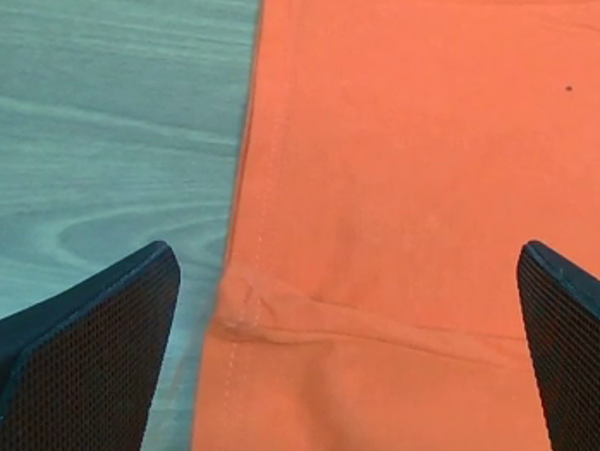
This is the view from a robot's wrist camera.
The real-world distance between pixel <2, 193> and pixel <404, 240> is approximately 17 cm.
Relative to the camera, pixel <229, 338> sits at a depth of 28 cm.
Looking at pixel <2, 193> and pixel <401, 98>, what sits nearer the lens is pixel <2, 193>.
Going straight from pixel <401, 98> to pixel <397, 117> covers 1 cm.
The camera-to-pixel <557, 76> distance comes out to 35 cm.
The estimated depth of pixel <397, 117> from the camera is 32 cm.
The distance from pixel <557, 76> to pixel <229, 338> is 22 cm.
